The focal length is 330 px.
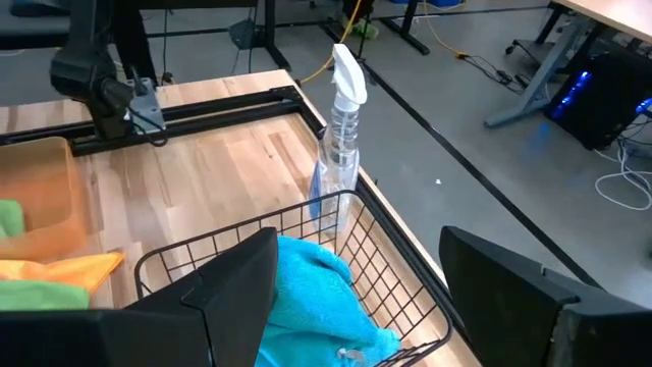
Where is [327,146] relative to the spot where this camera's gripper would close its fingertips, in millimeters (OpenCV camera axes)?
(-18, -73, 370)

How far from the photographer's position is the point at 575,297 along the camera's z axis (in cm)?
6.1

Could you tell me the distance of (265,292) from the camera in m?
0.091

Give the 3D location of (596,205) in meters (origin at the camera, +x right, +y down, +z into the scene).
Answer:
(1.640, 0.134, 2.035)

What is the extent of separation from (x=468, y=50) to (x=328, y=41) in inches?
56.77

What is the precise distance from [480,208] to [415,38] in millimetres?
2183

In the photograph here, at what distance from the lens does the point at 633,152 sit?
245.4 cm

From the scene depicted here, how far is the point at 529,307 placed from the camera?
66mm

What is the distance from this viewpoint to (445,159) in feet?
6.974

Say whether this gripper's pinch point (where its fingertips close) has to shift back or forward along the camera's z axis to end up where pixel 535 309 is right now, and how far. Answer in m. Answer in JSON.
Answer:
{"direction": "back", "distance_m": 0.045}

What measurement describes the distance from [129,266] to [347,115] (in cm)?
37.3

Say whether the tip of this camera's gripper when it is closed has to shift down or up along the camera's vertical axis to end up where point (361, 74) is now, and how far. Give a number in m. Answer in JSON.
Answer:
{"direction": "up", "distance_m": 0.147}

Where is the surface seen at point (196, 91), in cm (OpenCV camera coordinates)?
(-31.9, -21.7, 77.1)

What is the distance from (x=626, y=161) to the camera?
2.369m

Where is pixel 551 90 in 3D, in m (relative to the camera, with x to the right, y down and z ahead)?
(1.939, -0.828, 2.902)

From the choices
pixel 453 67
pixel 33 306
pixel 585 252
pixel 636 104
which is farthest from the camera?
pixel 453 67

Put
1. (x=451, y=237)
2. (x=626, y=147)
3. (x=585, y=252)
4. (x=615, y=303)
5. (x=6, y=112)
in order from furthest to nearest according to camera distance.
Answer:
(x=626, y=147)
(x=585, y=252)
(x=6, y=112)
(x=451, y=237)
(x=615, y=303)

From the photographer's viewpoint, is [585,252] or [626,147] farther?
[626,147]

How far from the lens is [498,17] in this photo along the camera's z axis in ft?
13.651

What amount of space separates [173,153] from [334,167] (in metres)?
0.342

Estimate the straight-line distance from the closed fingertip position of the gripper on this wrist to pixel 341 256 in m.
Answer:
0.431

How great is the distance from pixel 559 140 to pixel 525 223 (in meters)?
1.057

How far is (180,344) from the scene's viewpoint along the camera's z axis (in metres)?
0.051

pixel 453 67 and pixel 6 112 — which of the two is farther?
pixel 453 67

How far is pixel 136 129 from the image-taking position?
629mm

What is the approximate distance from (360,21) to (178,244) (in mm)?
3203

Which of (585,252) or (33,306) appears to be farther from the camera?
(585,252)
